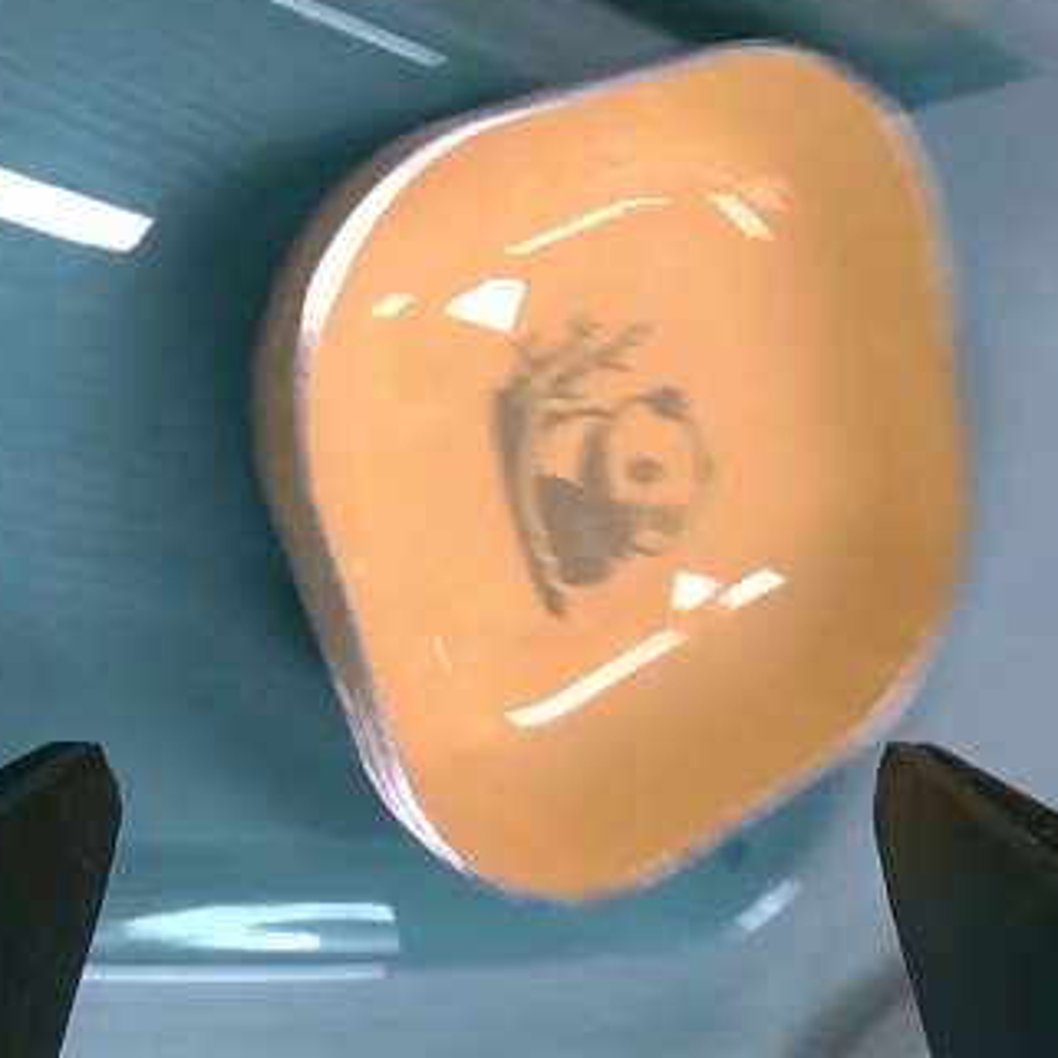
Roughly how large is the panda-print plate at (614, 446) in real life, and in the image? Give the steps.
Actual span ≈ 14.1 cm
Edge pixels: (533, 101), (735, 825)
Span in the image = √((735 - 533)² + (825 - 101)²) = 752 px
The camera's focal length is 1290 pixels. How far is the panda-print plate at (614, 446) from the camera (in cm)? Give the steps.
Depth = focal length × actual span / span in the image = 1290 × 14.1 / 752 = 24.2 cm
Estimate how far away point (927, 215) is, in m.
0.243
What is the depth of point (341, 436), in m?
0.231
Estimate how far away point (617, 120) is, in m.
0.224
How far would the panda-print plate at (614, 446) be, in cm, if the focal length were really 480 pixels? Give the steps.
Depth = focal length × actual span / span in the image = 480 × 14.1 / 752 = 9.0 cm
